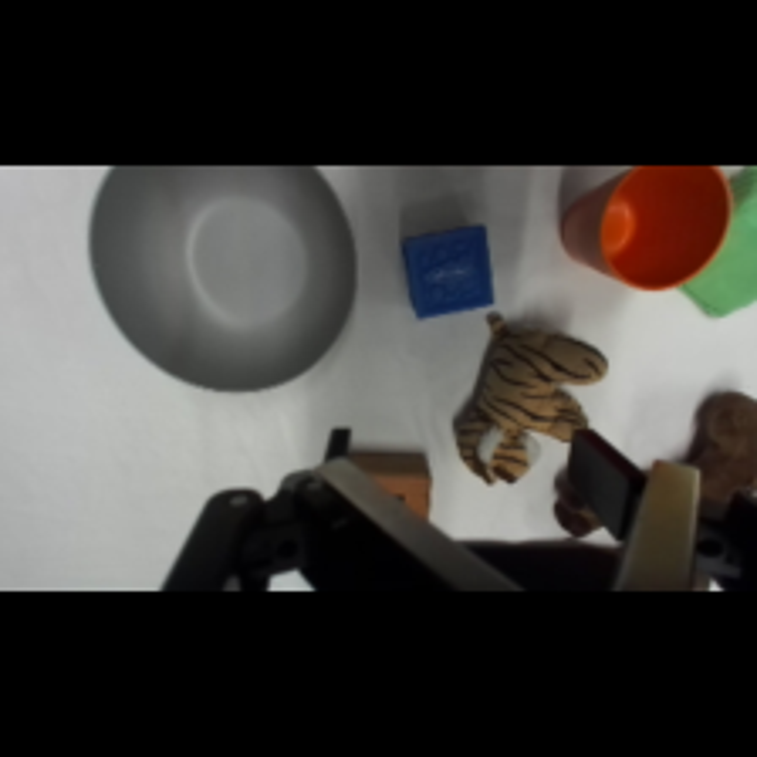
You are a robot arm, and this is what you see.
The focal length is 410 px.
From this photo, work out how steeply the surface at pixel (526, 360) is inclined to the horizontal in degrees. 52
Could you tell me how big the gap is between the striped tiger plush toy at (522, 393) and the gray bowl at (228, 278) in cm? 11.8
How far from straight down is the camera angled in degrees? 17
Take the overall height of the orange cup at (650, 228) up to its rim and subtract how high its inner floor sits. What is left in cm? 8.0
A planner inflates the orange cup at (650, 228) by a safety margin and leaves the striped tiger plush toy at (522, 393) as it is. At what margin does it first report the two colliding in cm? 4.6
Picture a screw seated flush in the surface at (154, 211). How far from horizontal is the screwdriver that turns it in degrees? 34
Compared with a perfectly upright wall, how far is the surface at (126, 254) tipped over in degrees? 23
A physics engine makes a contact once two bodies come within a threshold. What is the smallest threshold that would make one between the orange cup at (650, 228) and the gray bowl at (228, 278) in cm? 15.7
